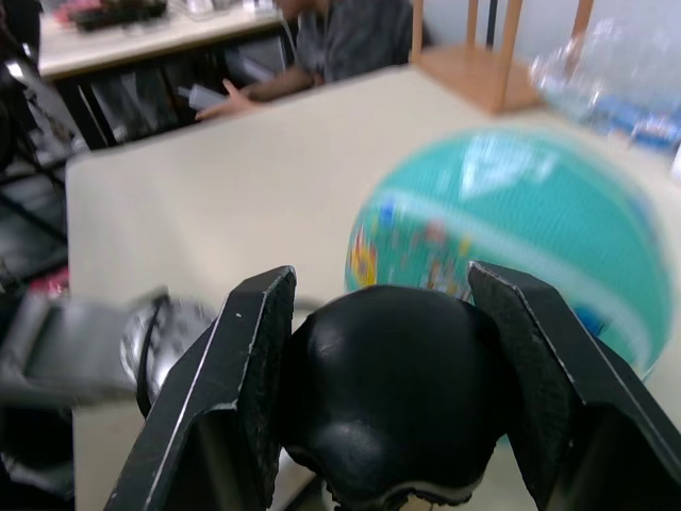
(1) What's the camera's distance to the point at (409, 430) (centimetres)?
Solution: 6.5 cm
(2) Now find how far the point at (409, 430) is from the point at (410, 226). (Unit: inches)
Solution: 5.8 in
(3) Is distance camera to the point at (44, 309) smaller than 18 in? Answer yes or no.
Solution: Yes
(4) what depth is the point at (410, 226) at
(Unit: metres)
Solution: 0.204 m
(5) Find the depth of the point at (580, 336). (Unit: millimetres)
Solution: 63 mm
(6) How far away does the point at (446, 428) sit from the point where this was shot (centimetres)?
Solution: 6.6 cm
